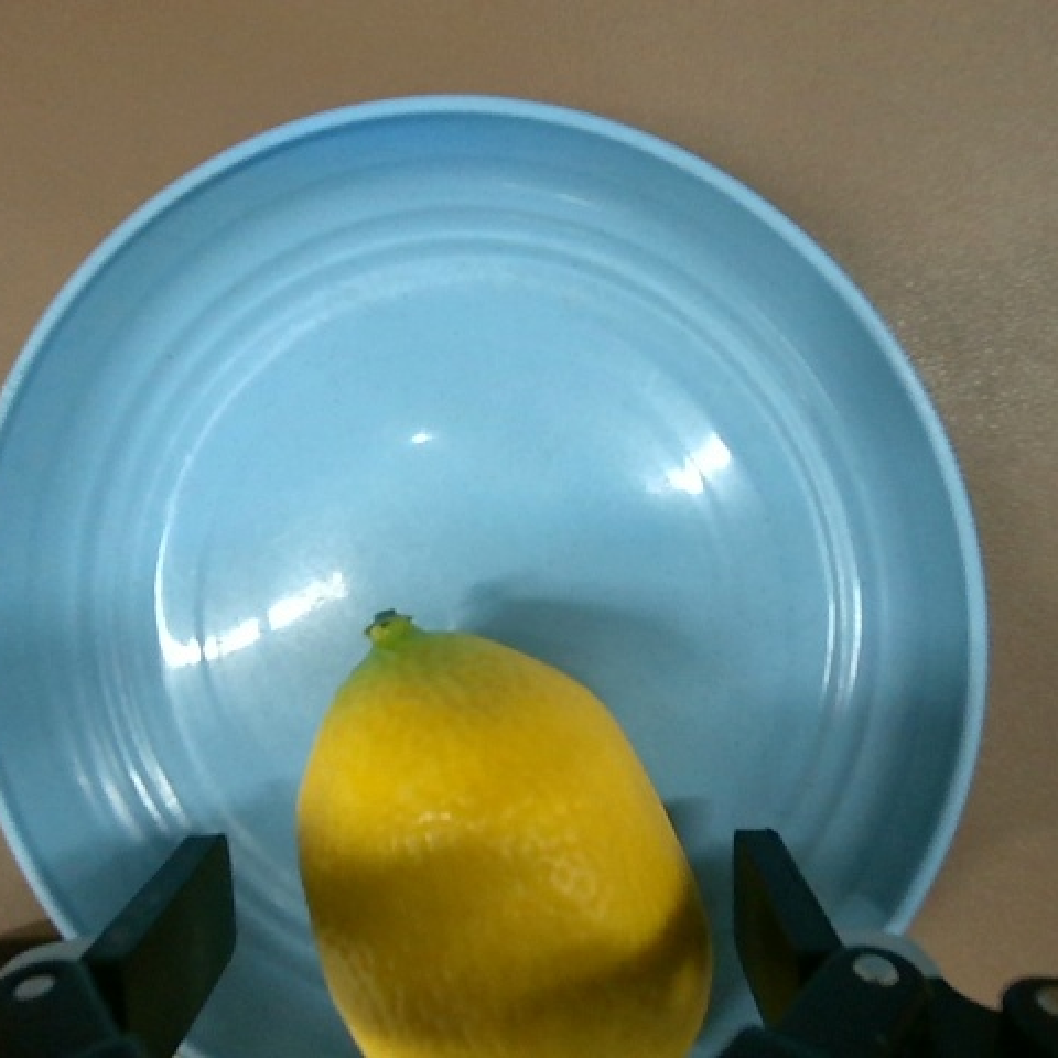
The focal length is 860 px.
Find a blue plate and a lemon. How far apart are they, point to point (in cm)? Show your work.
Blue plate: at (483, 364), depth ≈ 17.4 cm
Lemon: at (503, 898), depth ≈ 11.9 cm
Difference across the image ≈ 8.5 cm
Depth difference = 17.4 - 11.9 = 5.5 cm
Straight-line distance = sqrt(difference across the image^2 + depth difference^2) = sqrt(8.5^2 + 5.5^2) = 10.1 cm
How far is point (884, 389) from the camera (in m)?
0.14
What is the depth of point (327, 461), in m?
0.18
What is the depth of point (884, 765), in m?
0.15
